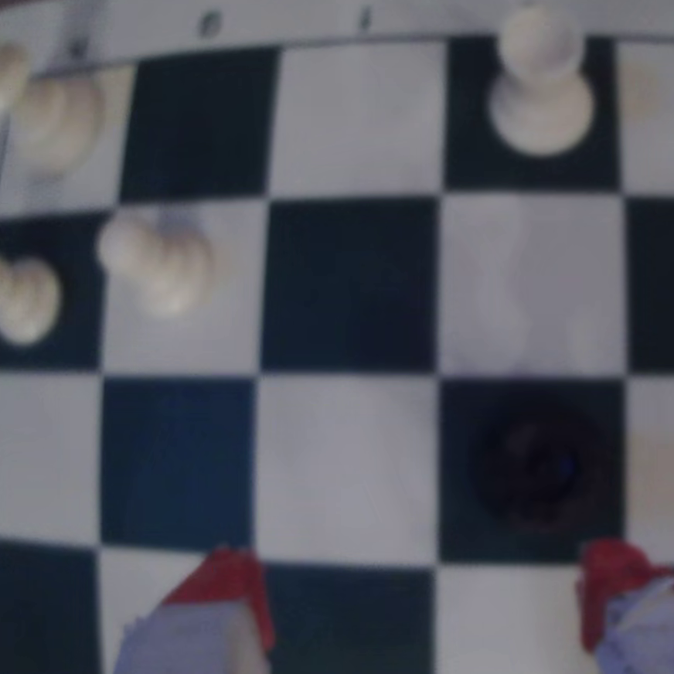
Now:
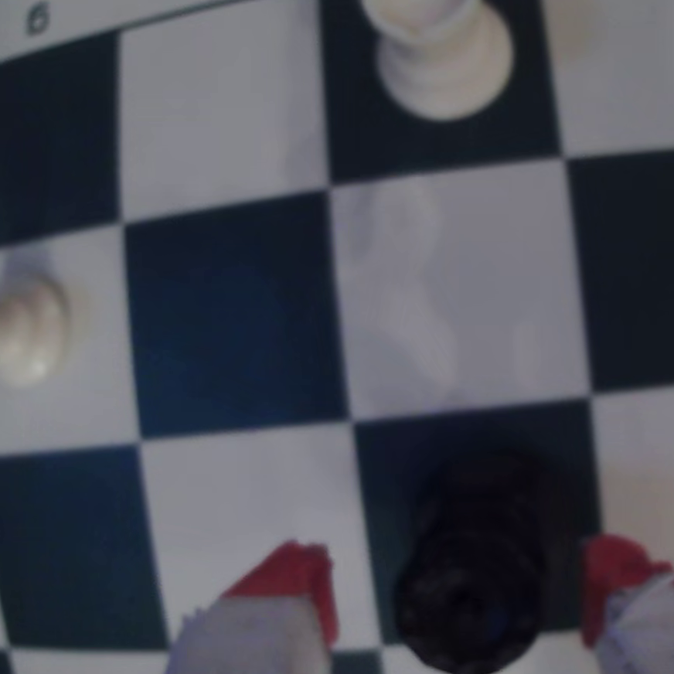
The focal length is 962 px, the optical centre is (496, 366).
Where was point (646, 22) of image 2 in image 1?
out of view
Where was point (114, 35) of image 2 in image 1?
[278, 50]
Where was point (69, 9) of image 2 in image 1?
[239, 22]
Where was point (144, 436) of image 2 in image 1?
[263, 371]
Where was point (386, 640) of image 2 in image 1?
[442, 559]
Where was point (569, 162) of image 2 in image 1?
[626, 199]
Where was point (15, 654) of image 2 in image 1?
[104, 552]
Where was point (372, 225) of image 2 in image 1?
[472, 227]
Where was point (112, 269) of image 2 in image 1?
[254, 234]
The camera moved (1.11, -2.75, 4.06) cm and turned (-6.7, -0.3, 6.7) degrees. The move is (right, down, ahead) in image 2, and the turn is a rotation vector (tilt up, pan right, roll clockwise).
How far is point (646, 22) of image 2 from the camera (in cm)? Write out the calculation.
Match in image 1: out of view, so can't triangulate
Depth ≈ 14.5 cm
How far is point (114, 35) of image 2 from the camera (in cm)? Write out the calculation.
Match in image 1: (278, 50)
Lens distortion: too large to triangulate
Depth ≈ 15.0 cm
